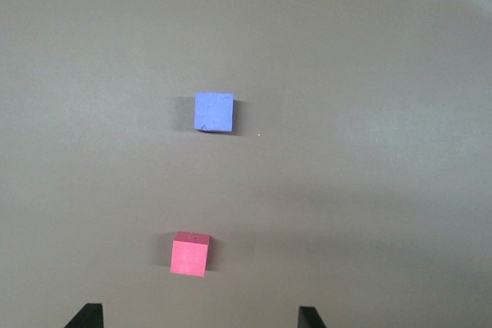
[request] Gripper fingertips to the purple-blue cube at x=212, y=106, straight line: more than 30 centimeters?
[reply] yep
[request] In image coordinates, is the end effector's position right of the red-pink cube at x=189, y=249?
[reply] yep
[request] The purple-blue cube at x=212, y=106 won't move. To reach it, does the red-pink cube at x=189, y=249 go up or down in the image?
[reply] up
